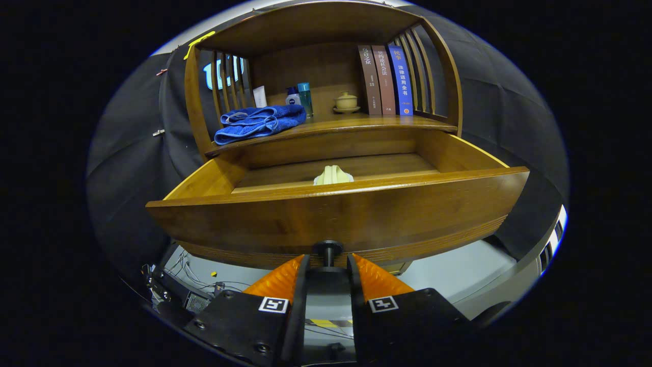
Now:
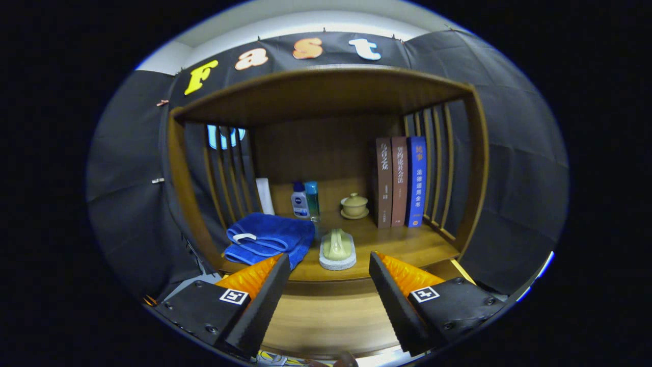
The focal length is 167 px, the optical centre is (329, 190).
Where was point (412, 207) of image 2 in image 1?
[400, 96]
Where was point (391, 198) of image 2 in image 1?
[378, 86]
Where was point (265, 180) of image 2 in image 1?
[261, 88]
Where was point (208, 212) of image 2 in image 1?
hidden
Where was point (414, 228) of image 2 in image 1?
[406, 117]
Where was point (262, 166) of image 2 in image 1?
[259, 83]
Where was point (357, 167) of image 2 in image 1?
[347, 76]
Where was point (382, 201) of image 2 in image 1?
[370, 88]
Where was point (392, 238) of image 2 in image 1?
[383, 118]
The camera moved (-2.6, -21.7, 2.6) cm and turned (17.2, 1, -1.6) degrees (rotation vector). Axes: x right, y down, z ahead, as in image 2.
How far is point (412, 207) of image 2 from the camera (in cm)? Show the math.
Match in image 1: (400, 96)
Lens distortion: too large to triangulate
Estimated depth ≈ 39.1 cm
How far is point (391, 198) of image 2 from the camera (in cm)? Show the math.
Match in image 1: (378, 86)
Lens distortion: too large to triangulate
Estimated depth ≈ 40.4 cm
